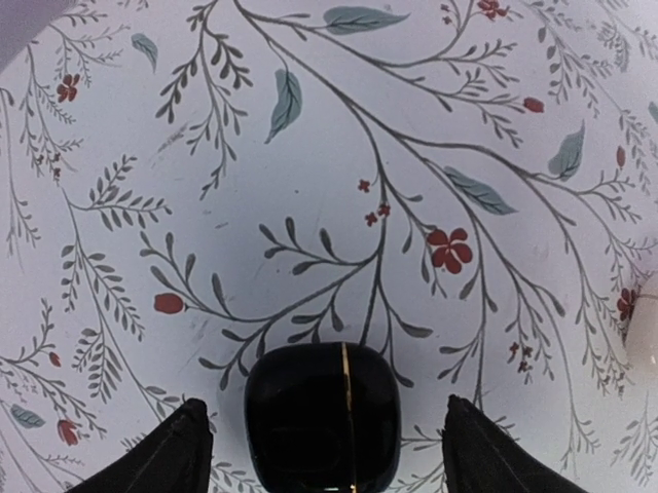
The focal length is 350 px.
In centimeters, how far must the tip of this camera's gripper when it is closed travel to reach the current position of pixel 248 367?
3.0

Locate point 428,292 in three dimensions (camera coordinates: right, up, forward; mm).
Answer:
(33, -16, 108)

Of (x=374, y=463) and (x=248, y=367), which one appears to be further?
(x=248, y=367)

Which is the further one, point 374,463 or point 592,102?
point 592,102

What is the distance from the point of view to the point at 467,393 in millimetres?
106

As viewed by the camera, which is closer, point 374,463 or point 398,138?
point 374,463

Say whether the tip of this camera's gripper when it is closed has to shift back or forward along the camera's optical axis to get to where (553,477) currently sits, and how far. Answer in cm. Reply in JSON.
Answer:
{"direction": "back", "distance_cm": 4.2}

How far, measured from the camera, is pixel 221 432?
0.104 m

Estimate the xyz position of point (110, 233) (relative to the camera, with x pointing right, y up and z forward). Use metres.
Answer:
(-0.075, 0.003, 0.107)

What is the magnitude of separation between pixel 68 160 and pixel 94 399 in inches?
3.62

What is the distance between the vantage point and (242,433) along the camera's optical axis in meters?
0.104

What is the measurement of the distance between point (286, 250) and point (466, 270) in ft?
0.192

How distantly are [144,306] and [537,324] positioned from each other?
0.449 feet

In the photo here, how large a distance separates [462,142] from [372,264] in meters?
0.052

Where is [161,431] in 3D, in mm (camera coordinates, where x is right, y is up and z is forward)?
(-40, -46, 71)

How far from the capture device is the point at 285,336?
106mm

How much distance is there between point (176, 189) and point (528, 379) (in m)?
0.141

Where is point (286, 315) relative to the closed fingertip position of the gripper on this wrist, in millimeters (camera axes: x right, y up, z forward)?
(-13, 29, 13)

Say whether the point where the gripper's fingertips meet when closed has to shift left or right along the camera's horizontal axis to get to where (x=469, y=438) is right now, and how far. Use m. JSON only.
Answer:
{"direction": "right", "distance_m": 0.034}

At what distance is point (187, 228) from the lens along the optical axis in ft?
0.354

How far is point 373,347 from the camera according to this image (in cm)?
10.7

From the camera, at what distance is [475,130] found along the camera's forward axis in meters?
0.111

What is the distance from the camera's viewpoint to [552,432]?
0.346 ft

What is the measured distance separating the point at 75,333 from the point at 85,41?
0.123 meters

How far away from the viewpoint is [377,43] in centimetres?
11.3
